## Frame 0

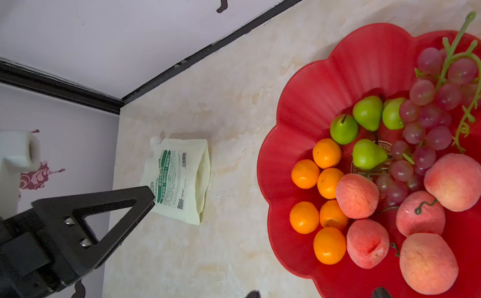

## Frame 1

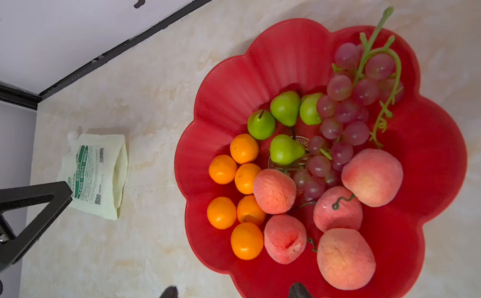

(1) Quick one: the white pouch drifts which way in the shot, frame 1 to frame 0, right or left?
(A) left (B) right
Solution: B
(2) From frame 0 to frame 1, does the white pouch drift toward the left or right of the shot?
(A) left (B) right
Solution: A
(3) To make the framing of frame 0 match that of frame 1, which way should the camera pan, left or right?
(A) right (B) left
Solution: A
